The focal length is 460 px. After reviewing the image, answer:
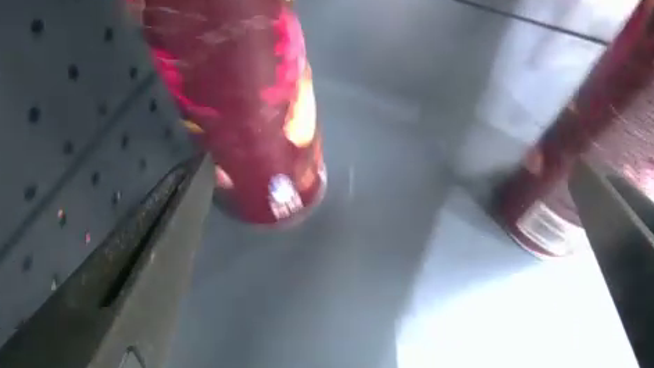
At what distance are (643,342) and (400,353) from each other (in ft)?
0.441

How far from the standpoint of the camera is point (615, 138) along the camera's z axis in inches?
7.23

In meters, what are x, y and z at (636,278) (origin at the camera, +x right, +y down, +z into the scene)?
(0.067, 0.020, 0.093)

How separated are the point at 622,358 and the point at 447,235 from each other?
0.104 m

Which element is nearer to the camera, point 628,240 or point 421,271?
point 628,240

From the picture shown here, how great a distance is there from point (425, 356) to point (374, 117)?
146mm

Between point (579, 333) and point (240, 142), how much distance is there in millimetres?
189

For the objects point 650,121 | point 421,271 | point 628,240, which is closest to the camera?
point 628,240

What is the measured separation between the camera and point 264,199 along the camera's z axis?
23.5 cm

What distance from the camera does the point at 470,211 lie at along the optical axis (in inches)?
9.88

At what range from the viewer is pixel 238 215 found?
0.812 ft

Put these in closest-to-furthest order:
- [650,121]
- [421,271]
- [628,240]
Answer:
[628,240] < [650,121] < [421,271]

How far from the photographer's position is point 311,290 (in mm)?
227

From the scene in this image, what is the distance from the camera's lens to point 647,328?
3.48 inches

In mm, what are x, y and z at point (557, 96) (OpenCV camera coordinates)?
(156, -59, 296)

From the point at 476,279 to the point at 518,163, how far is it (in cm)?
8.2

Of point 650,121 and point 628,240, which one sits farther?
point 650,121

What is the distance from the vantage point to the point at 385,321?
219mm

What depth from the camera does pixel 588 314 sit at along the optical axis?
22.1 cm

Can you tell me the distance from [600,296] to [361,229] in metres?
0.131

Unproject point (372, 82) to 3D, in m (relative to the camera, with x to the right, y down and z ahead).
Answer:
(0.031, -0.067, 0.300)

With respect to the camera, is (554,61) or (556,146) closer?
(556,146)

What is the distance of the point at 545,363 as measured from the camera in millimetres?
209
